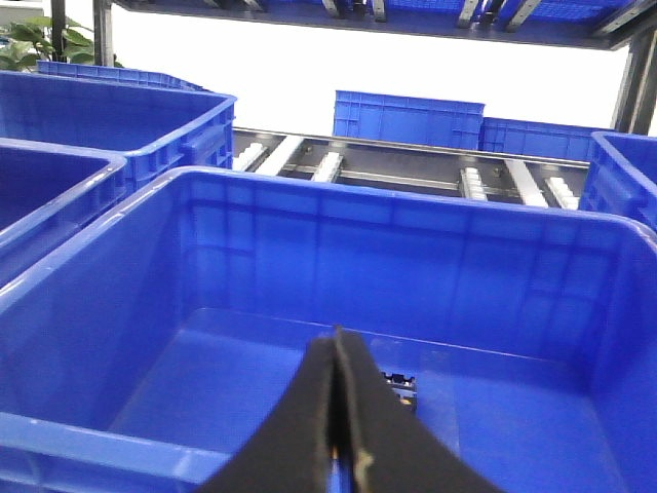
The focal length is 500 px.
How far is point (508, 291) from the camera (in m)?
0.48
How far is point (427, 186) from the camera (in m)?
1.14
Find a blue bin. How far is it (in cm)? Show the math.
Pixel: (377, 117)
Opposite edges: (335, 113), (479, 126)
Apparent size = √((479 - 335)² + (126 - 113)²) = 145 px
Physical size ≈ 41.2 cm
Depth = focal length · physical size / apparent size = 500 · 41.2 / 145 = 142.1 cm
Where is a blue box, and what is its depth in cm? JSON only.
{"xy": [110, 115], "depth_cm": 83.1}
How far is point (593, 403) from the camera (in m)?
0.46
